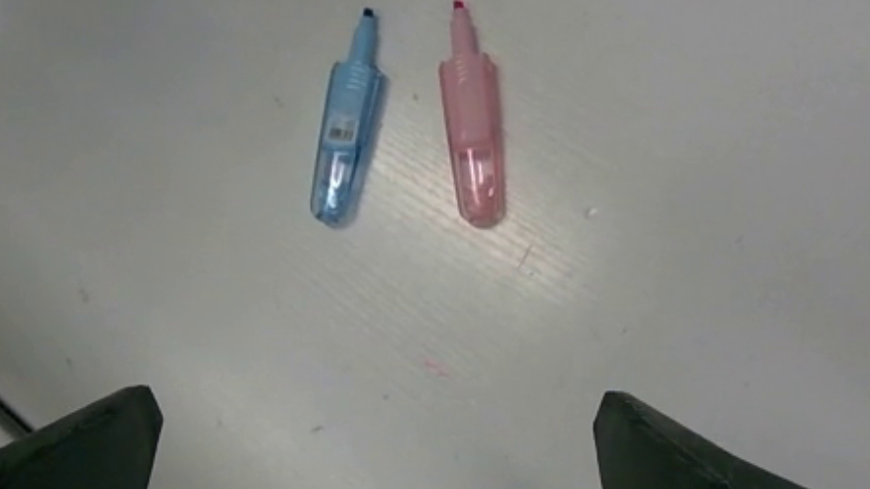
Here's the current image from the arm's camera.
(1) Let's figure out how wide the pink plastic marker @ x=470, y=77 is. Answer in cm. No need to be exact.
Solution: 3 cm
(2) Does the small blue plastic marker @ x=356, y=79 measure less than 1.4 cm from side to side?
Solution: No
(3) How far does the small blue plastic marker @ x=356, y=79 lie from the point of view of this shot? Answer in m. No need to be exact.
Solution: 0.39 m
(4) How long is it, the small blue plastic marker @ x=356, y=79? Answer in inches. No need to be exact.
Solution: 5 in
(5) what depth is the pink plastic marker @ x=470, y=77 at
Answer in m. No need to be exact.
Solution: 0.38 m
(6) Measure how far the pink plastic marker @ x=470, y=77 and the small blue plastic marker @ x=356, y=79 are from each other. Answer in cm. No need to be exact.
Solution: 6 cm
